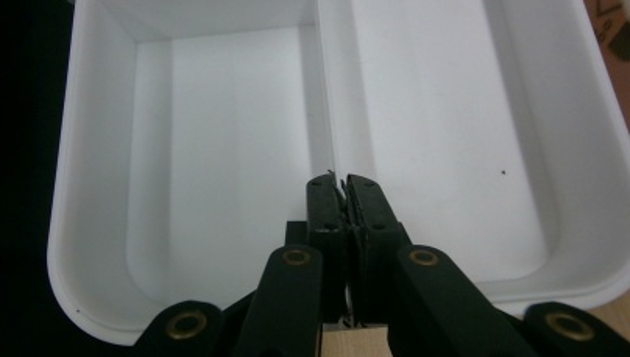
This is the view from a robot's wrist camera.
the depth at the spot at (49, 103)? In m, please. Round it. 0.23 meters
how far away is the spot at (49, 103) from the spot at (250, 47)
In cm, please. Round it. 14 centimeters
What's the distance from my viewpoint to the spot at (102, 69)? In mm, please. 175 millimeters
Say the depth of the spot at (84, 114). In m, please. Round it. 0.16 meters
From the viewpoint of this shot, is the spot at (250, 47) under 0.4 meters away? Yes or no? yes
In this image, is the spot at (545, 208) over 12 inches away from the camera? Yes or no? no
